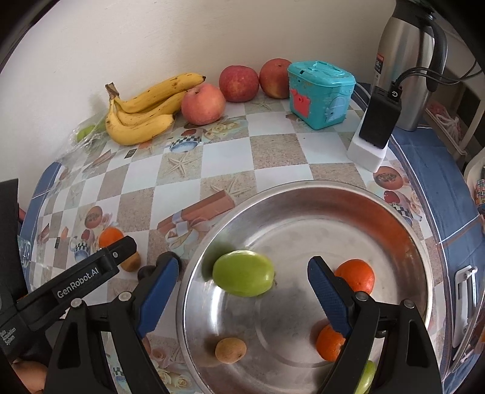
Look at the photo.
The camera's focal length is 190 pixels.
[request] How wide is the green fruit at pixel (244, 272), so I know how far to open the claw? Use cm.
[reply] I'd estimate 5.0 cm.
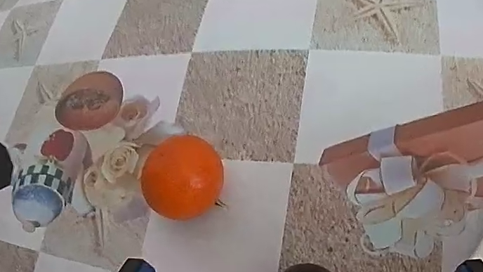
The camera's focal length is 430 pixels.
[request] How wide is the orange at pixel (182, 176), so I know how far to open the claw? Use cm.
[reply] I'd estimate 3.6 cm.
